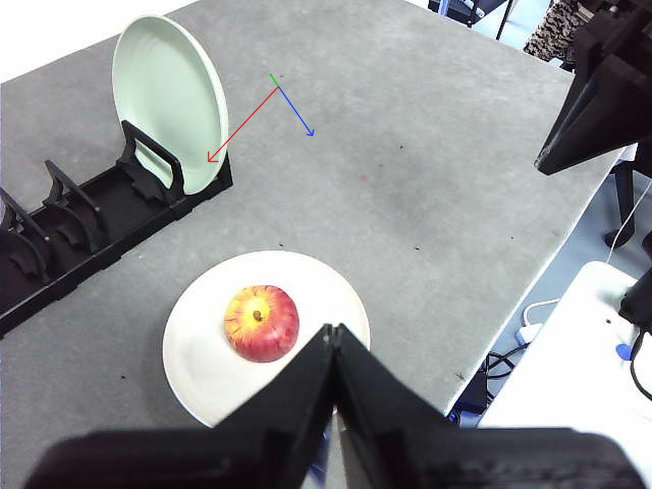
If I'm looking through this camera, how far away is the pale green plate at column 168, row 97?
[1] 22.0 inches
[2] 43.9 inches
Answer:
1
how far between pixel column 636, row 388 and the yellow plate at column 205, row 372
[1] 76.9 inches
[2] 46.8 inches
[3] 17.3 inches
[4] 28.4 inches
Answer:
3
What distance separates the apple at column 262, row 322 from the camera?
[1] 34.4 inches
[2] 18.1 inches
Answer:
2
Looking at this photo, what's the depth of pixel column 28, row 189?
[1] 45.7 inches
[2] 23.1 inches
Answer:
2
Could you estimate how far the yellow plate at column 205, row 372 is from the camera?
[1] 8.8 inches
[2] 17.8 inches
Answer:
2
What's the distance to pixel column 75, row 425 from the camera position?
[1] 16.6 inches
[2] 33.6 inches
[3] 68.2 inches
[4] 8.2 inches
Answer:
1
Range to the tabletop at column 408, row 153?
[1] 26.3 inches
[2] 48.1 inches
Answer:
1
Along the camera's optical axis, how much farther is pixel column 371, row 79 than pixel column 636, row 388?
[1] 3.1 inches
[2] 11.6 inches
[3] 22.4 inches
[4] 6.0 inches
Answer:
2
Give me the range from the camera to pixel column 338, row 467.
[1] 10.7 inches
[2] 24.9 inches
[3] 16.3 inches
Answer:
3
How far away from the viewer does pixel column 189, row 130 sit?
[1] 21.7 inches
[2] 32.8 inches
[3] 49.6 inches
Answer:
1
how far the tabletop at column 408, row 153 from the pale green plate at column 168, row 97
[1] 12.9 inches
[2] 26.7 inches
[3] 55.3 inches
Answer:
1
